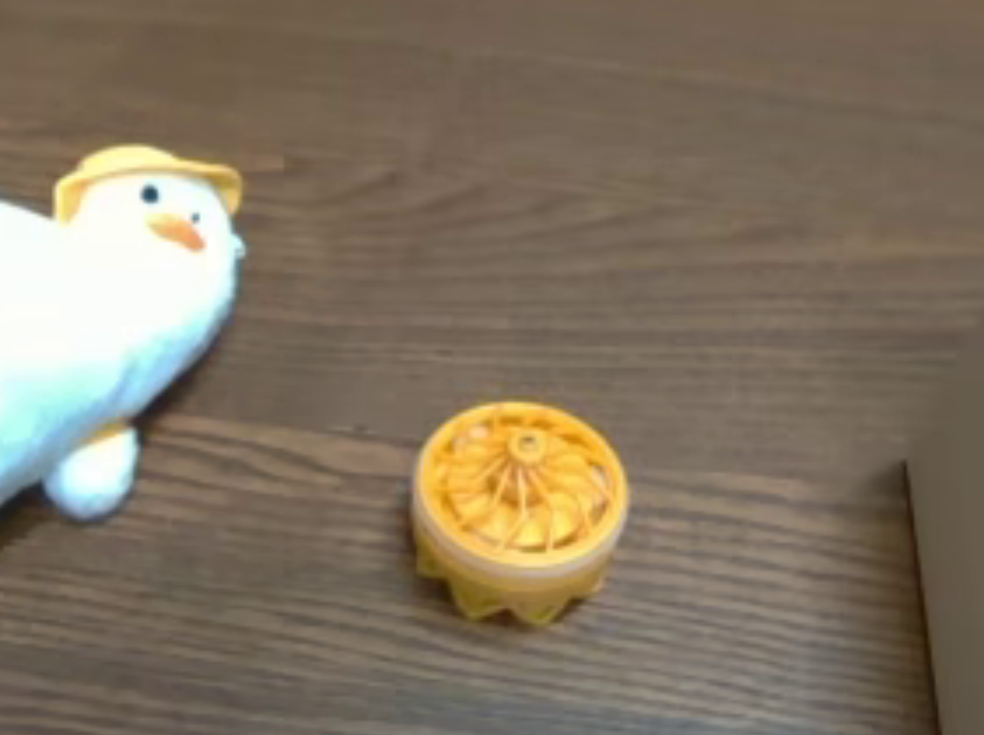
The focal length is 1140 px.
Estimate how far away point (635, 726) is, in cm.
25.3
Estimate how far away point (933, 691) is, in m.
0.27
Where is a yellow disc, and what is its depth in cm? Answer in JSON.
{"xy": [520, 474], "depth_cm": 27.5}
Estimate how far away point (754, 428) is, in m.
0.33
